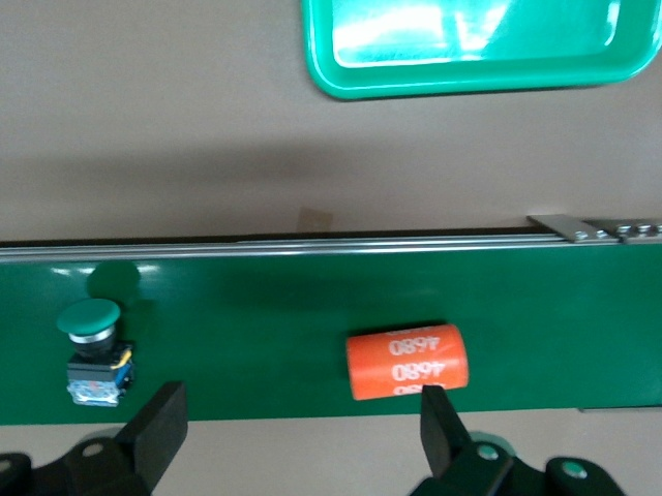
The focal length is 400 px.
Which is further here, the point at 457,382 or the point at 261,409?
the point at 261,409

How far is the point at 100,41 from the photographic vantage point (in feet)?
0.98

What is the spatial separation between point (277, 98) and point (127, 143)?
0.422 ft

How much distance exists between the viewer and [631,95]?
315mm

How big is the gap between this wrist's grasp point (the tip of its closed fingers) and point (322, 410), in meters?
0.19

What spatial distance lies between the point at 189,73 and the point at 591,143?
1.077 feet

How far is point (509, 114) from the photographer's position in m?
0.32

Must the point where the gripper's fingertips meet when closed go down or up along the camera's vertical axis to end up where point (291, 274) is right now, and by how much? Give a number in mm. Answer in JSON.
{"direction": "up", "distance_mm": 42}

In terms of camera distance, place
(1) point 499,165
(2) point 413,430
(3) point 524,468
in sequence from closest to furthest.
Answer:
(3) point 524,468 → (1) point 499,165 → (2) point 413,430

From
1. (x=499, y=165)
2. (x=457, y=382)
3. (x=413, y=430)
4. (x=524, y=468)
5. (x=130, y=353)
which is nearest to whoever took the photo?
(x=524, y=468)

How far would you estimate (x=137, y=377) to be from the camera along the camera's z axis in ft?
1.05

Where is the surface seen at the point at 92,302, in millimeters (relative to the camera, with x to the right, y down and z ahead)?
(-178, 39, 294)

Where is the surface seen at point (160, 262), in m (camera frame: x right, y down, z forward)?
(-0.124, 0.010, 0.288)

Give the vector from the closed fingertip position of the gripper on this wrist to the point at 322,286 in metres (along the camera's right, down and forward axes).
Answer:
(0.002, -0.032, 0.133)

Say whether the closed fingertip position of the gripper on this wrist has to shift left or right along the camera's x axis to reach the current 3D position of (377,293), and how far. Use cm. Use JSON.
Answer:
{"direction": "right", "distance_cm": 4.3}

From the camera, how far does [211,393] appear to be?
32.8 cm

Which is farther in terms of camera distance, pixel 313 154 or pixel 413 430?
pixel 413 430

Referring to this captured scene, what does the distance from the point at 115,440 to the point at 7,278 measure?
0.825ft

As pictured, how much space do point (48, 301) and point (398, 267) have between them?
0.861 feet

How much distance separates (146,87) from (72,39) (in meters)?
0.06

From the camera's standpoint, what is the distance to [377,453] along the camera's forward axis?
1.462 feet

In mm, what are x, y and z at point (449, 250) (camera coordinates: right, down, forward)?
(83, 1, 288)

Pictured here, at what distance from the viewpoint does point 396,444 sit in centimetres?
44.2

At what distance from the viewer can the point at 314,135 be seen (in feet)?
1.06

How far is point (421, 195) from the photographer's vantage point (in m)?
0.34

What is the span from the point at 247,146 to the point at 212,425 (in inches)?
11.74

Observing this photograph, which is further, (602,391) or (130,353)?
(602,391)
